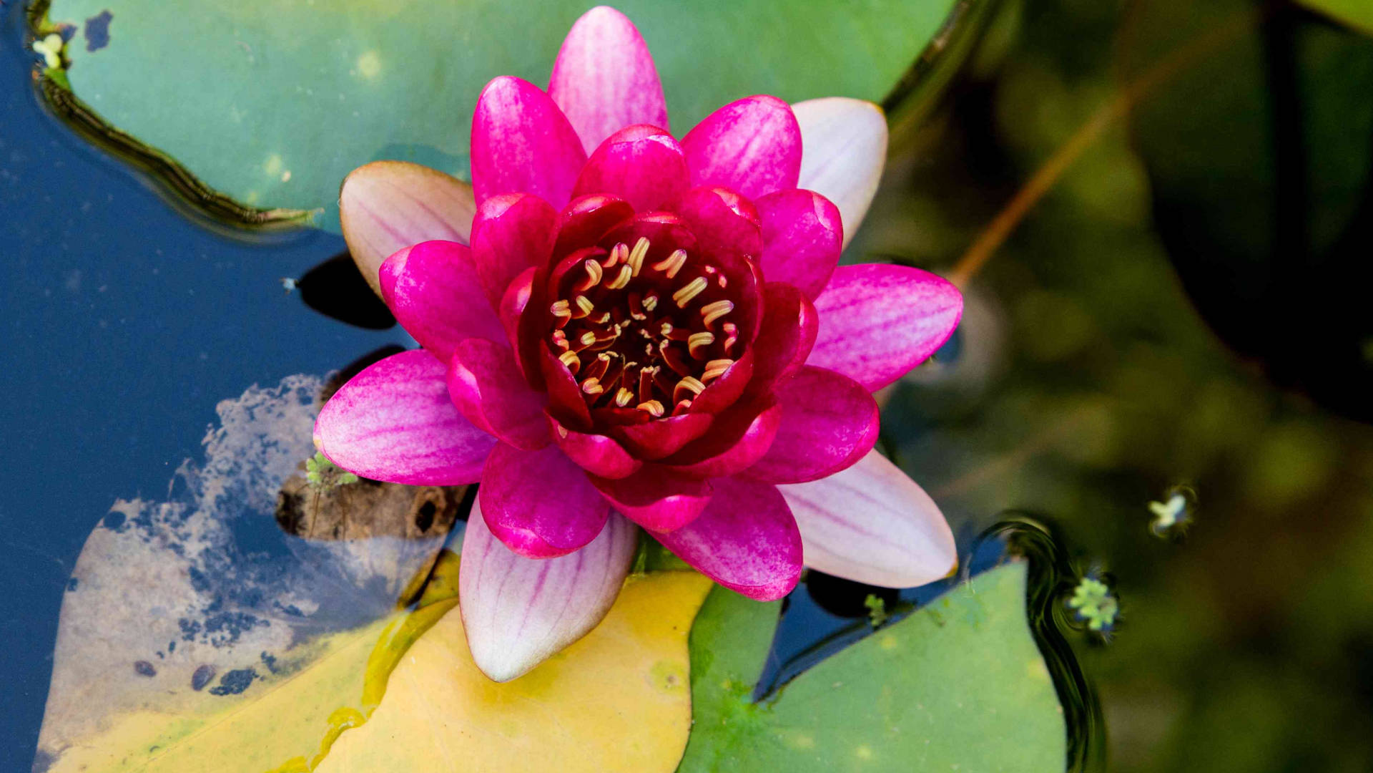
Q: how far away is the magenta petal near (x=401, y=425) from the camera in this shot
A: Estimated at 13.8 cm.
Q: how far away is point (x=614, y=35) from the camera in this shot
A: Estimated at 15.3 cm.
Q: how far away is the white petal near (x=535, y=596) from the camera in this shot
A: Estimated at 15.0 cm.
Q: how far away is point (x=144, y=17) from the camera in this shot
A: Estimated at 17.4 cm.
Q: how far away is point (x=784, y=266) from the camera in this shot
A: Estimated at 14.0 cm.
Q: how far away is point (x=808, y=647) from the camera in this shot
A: Estimated at 18.7 cm.
